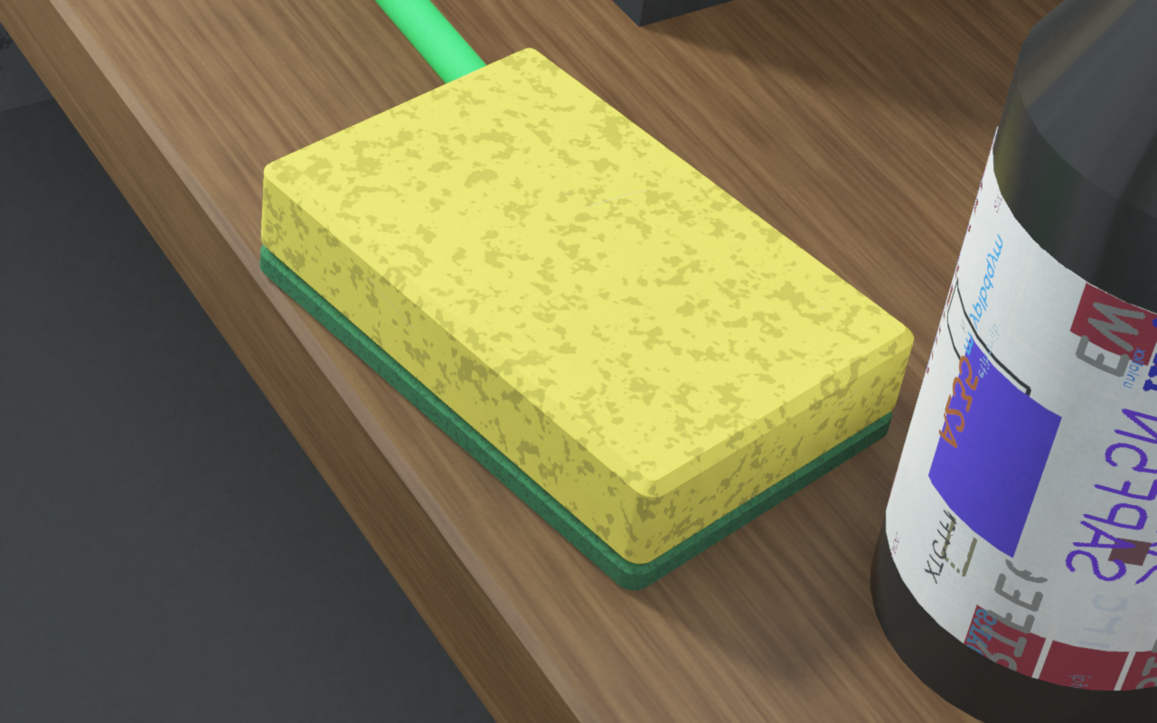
1. Report the depth value at the spot at pixel x=537, y=97.
1: 503 mm
2: 259 mm
1: 503 mm
2. What's the depth to the spot at pixel x=1011, y=136?
1: 758 mm
2: 379 mm
3: 3023 mm
4: 1514 mm
2: 379 mm
3. How far is the spot at pixel x=941, y=497 from me, looking through this camera?
1: 791 mm
2: 116 mm
3: 220 mm
4: 417 mm
4: 417 mm
4. Please give distance of the spot at pixel x=1011, y=136 from the sponge at x=582, y=312.
1: 37 mm
2: 104 mm
3: 62 mm
2: 104 mm
5. depth of the sponge at x=582, y=312
1: 204 mm
2: 458 mm
3: 305 mm
4: 136 mm
2: 458 mm
6. Let me know the depth of the spot at pixel x=294, y=303.
1: 86 mm
2: 490 mm
3: 275 mm
4: 154 mm
2: 490 mm
7. So how far away from us is the spot at pixel x=548, y=391 in this picture?
1: 442 mm
2: 126 mm
3: 827 mm
4: 236 mm
1: 442 mm
8. Camera-to-spot at pixel x=438, y=180 range?
1: 298 mm
2: 115 mm
3: 185 mm
4: 481 mm
4: 481 mm
